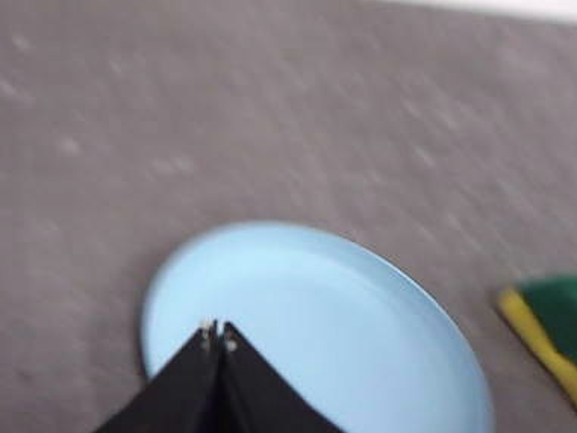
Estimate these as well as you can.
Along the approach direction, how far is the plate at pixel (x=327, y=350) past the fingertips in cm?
About 25.2 cm.
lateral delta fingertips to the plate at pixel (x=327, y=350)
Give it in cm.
6.5 cm to the right.
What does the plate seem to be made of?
Probably plastic
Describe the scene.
A light blue plate sits on a mottled grey-brown surface, with the tip of a black gripper in front of it. A green and yellow item, possibly a sponge, is partly visible at the right edge. The picture is blurry, and a pale strip shows along the top right.
